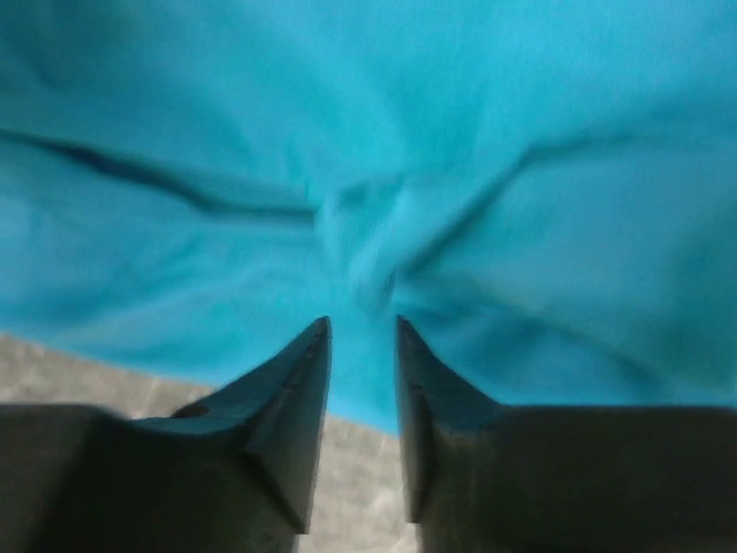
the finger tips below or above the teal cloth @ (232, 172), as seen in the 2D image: below
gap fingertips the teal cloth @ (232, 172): 90 mm
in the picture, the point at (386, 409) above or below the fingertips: below
